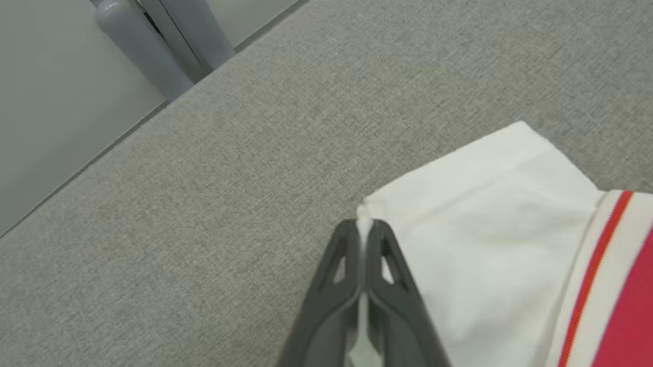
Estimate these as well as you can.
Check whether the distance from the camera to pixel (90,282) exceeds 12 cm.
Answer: Yep.
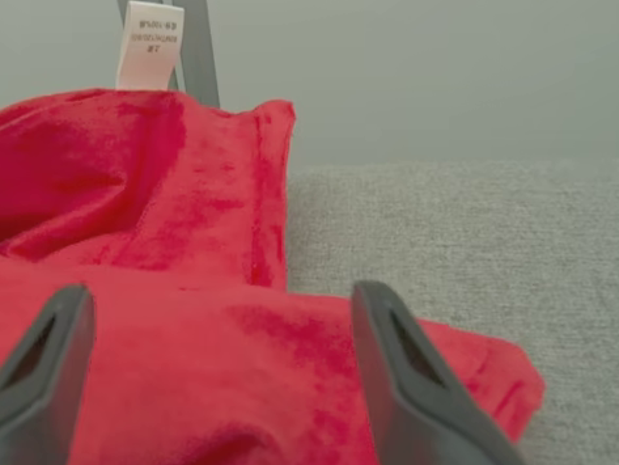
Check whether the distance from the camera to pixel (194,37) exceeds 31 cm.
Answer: Yep.
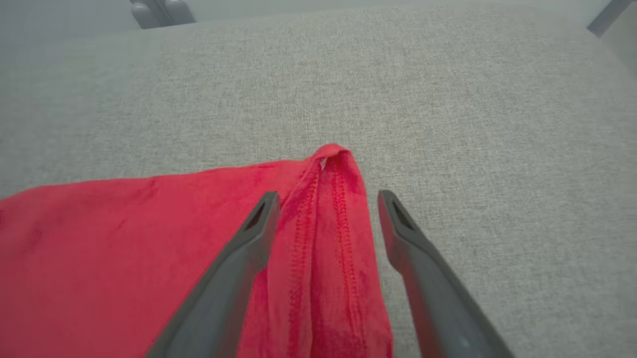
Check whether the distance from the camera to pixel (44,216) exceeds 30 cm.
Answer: Nope.
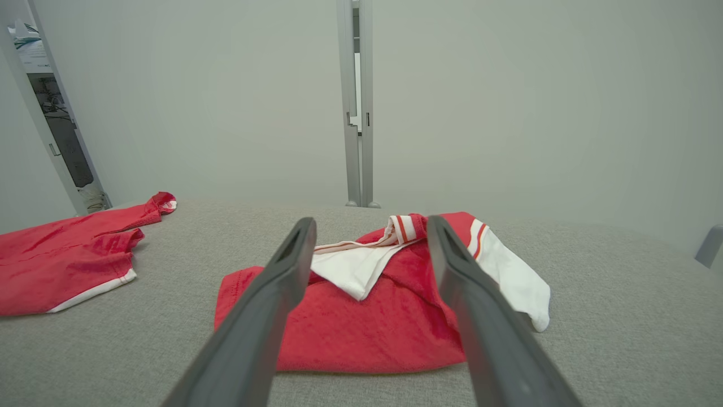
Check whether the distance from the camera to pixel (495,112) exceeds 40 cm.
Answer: Yep.
